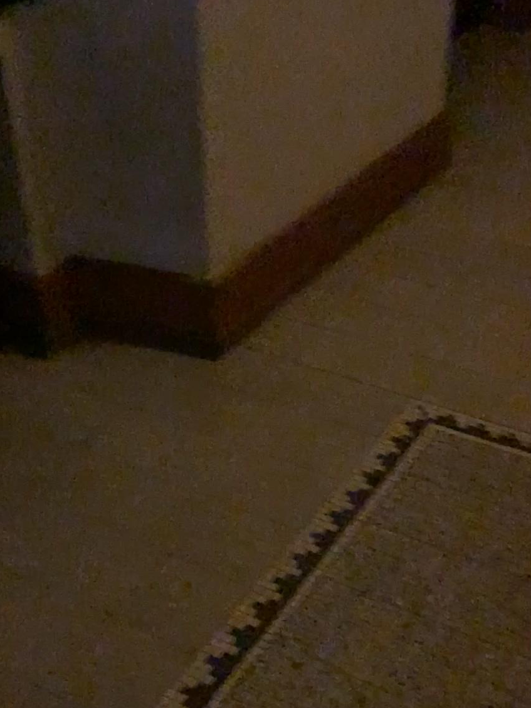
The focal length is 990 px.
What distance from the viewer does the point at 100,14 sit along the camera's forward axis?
2.39m

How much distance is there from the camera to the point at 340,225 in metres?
3.23

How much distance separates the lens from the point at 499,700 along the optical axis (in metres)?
1.71

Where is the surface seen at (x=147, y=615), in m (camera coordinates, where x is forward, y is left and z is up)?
(1.88, 0.23, -0.50)

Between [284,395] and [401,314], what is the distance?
1.80 feet

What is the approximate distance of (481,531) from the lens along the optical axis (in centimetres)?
210

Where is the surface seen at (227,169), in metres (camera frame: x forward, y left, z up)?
(2.61, 0.10, 0.47)

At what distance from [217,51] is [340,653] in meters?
1.44

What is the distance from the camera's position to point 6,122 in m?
2.45

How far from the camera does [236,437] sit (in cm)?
239

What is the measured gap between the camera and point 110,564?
2006 millimetres

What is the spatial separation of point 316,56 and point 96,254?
84 centimetres

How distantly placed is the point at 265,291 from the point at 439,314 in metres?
0.51

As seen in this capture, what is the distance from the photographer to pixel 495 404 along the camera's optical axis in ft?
8.23

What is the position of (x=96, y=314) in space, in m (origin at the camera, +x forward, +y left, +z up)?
(2.77, 0.47, 0.11)

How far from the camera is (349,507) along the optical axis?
2161 mm
